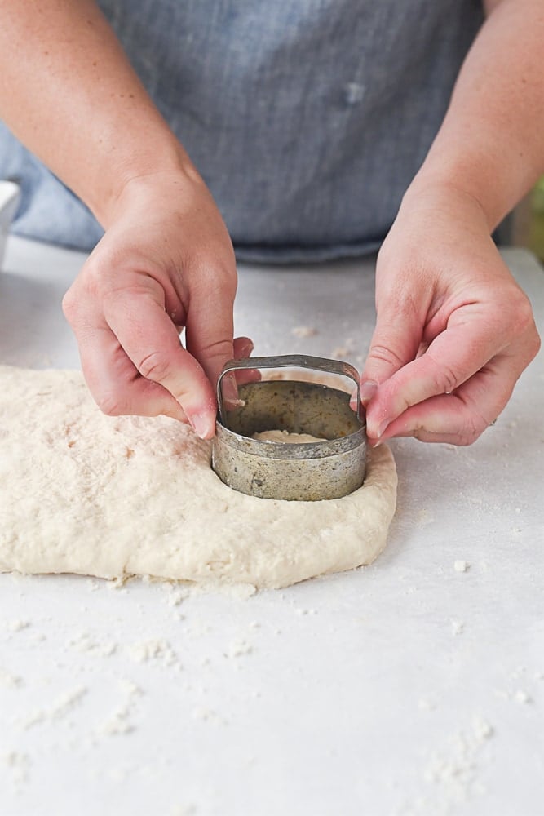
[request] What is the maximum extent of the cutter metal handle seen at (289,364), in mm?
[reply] 56
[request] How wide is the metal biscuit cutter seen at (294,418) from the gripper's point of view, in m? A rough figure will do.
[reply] 0.06
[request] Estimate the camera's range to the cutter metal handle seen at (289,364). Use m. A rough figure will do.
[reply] 0.52
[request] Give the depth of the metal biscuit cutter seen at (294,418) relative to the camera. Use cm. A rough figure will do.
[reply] 59
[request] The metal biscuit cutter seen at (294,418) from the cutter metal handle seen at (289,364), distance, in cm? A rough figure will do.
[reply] 7
